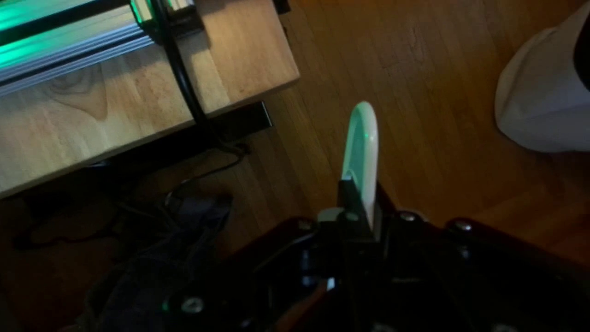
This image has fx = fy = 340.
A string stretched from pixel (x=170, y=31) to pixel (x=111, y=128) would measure 0.088 m.
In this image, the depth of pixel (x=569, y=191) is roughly 1.082 m.
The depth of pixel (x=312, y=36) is 0.974 m.
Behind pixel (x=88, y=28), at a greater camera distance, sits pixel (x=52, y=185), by 0.669 m.
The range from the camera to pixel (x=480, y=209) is 1.052 m.
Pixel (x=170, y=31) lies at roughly 0.234 m from the camera.
